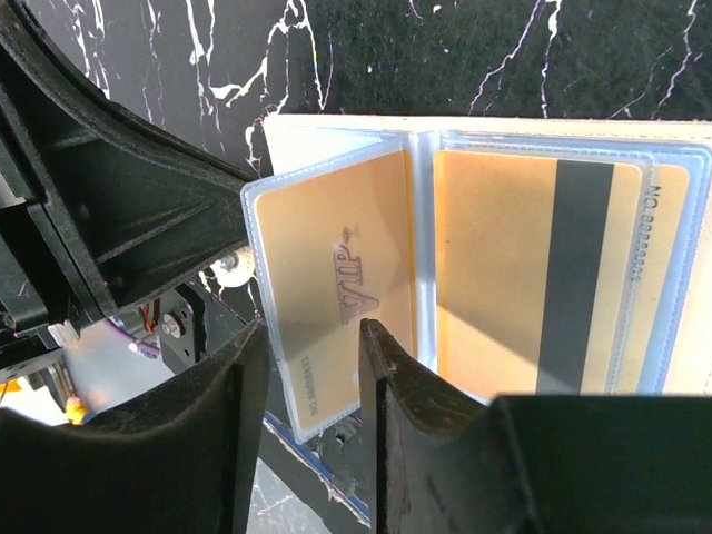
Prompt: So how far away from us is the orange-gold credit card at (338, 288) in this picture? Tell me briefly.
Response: The range from the camera to the orange-gold credit card at (338, 288) is 149 mm.

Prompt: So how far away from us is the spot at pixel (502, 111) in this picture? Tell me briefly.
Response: The range from the camera to the spot at pixel (502, 111) is 136 mm.

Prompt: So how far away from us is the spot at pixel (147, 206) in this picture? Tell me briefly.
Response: The range from the camera to the spot at pixel (147, 206) is 163 mm.

